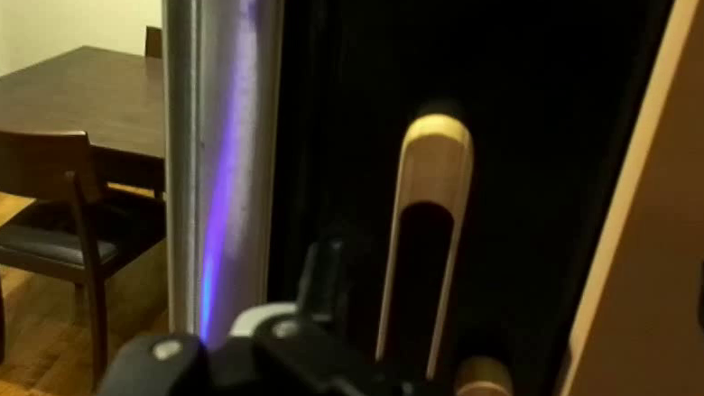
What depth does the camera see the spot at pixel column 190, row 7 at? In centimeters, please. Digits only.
23.7
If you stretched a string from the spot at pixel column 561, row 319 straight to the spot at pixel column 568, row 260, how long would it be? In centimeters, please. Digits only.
2.9
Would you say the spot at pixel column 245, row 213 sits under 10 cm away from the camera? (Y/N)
N
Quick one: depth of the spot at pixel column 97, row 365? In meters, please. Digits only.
2.111
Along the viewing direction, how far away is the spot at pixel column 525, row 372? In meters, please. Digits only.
0.291
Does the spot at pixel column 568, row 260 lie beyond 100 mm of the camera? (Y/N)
Y
